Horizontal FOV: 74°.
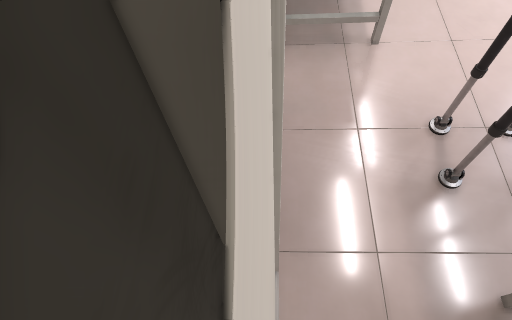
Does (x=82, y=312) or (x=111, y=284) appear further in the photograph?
(x=111, y=284)

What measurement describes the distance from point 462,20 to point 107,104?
2.296m

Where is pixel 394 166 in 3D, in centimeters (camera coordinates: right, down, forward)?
(63.1, 3.0, 155.0)

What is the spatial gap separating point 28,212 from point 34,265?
0.121 feet

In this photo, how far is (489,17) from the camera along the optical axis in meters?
2.011

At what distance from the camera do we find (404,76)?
1.817 meters

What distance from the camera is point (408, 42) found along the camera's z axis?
6.373 ft

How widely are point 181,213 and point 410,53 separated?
5.838 ft

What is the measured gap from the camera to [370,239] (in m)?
1.389

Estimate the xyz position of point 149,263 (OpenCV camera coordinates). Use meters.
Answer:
(-0.137, 0.133, 0.439)

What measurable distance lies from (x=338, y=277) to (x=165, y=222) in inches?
39.50

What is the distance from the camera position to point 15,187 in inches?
8.39

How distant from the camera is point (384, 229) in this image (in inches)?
55.41

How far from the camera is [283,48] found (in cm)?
35.3

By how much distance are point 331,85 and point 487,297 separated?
1154 mm

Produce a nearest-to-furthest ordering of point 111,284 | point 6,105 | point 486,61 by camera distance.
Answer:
point 6,105 < point 111,284 < point 486,61

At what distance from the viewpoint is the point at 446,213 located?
1.428 metres

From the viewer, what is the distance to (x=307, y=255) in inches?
53.92

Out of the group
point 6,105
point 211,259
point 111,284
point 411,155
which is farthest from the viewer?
point 411,155

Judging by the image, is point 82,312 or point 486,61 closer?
point 82,312

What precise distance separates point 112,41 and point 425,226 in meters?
1.413

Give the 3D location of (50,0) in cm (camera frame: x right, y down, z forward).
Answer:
(-15.0, -11.6, 24.8)

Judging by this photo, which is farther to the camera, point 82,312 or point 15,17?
point 82,312
